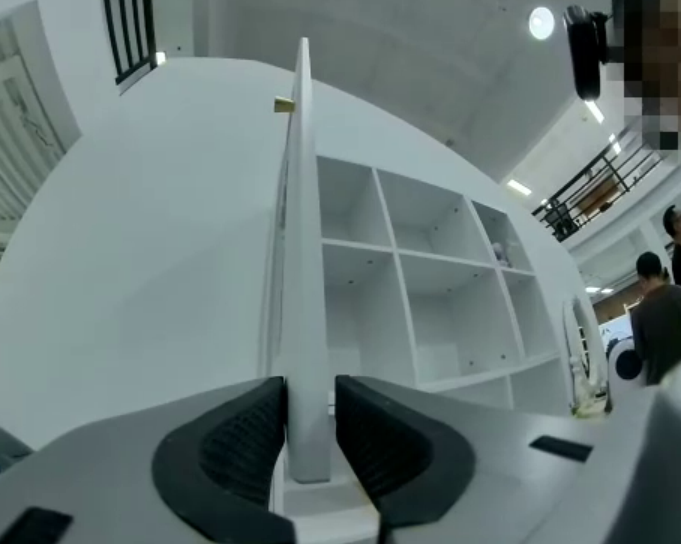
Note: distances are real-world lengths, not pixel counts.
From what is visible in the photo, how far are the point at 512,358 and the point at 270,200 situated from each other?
996mm

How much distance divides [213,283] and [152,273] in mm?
206

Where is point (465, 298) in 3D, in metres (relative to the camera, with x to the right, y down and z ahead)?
(0.469, 0.100, 0.806)

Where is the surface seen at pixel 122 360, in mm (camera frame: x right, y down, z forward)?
(-593, 252, 433)

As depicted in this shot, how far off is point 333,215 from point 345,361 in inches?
21.21

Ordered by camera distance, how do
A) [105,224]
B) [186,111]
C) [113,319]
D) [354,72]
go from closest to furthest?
[113,319]
[105,224]
[186,111]
[354,72]

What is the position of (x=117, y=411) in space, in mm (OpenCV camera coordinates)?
(-581, 385, 375)

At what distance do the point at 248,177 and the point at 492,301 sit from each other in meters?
1.027

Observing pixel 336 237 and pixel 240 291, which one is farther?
pixel 336 237

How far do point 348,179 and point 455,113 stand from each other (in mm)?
5352

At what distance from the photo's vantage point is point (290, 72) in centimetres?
156.6

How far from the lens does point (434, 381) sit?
0.714m

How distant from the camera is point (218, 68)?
132.5 centimetres

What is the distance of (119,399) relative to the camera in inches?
15.40

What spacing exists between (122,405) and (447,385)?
2.693ft

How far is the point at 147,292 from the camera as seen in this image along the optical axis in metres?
0.529

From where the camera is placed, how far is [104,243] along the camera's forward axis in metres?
0.527

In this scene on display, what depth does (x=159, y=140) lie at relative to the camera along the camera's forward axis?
31.27 inches

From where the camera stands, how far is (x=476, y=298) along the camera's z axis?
76.2 cm

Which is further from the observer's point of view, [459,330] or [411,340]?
[459,330]

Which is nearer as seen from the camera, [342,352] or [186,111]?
[342,352]

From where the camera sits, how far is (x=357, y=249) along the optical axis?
0.542 metres

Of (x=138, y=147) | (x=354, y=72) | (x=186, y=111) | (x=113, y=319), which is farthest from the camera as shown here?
(x=354, y=72)
